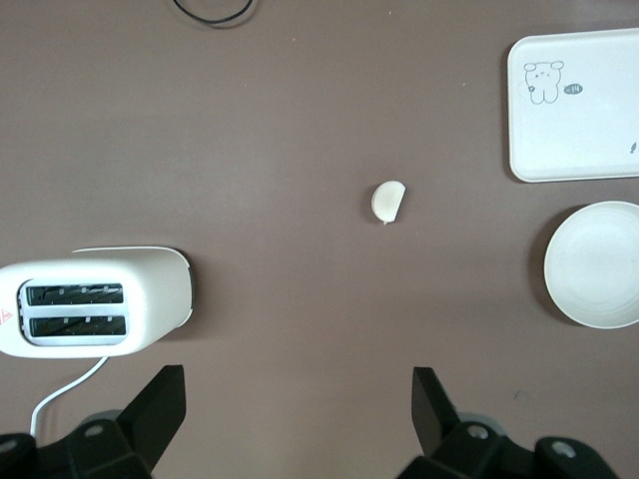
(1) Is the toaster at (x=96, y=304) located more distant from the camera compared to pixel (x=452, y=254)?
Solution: no
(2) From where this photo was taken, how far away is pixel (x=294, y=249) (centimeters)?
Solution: approx. 62.8 centimeters
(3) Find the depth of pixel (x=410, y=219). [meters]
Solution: approx. 0.619 meters
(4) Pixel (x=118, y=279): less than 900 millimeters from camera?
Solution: yes
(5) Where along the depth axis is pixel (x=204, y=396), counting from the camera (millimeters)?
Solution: approx. 648 millimeters
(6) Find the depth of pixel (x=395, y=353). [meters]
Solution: approx. 0.633 meters
